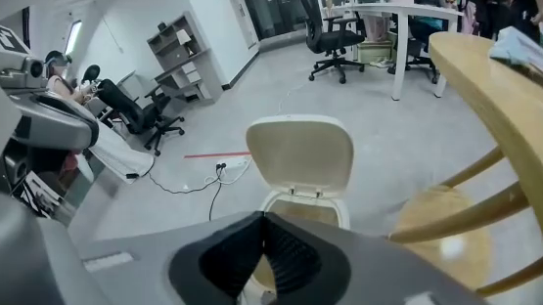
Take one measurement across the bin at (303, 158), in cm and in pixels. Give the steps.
Physical size ≈ 18.3 cm
Edges: (257, 168), (349, 173)
Apparent size = √((349 - 257)² + (173 - 168)²) = 92 px
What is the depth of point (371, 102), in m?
1.044
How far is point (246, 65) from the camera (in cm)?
273.3
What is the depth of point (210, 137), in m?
1.395
